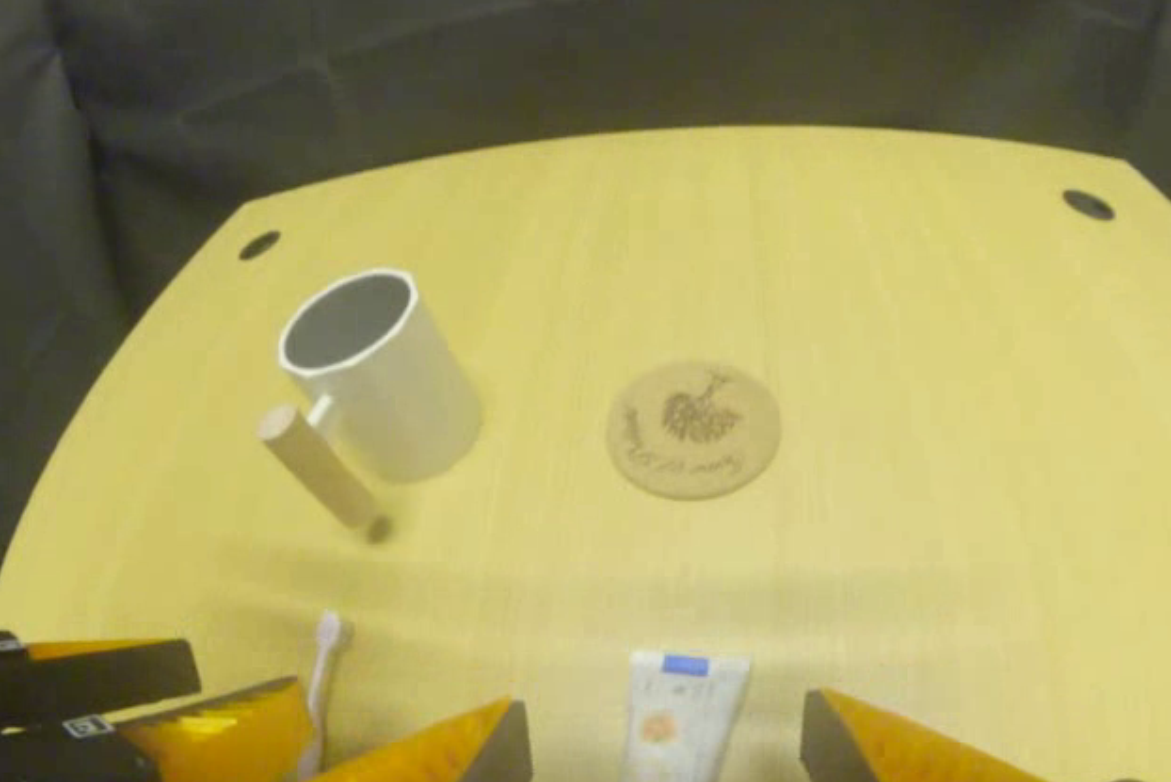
Q: Before I do anything, I need to know how wide the coaster is. Reply in plain English.
A: The span of the coaster from edge to edge is 3.7 inches.
Q: Which has the larger distance to the camera, the coaster or the toothbrush? Reply in plain English.
A: Given the coaster and the toothbrush, the farther one from the lens is the coaster.
Q: distance camera the white toothpaste tube
Reply in plain English.
A: Along the camera's viewing axis, the white toothpaste tube is 8.6 inches out.
